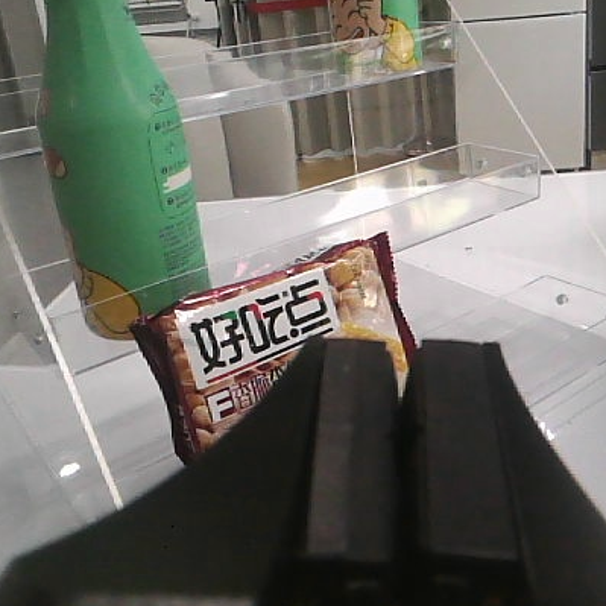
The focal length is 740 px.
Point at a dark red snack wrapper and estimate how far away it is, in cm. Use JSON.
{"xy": [217, 348], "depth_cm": 34.1}
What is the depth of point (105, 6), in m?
0.335
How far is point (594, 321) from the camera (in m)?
0.561
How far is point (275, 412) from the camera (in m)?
0.091
